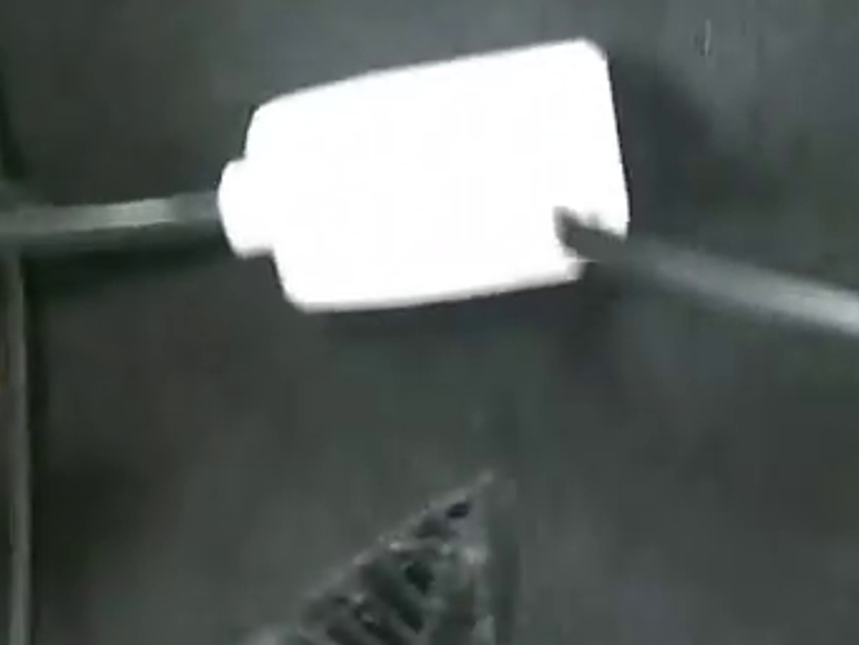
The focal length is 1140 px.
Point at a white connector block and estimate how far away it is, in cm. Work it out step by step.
Position in the image: (401, 187)
Edges: (221, 216), (619, 153)
Apparent size = sqrt((619 - 221)^2 + (216 - 153)^2) = 403 px
Real size: about 5.5 cm
Distance from the camera = focal length * real size / apparent size = 1140 * 5.5 / 403 = 15.6 cm
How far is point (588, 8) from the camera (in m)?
0.17
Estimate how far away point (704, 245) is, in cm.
17.7
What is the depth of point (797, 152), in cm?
17.2
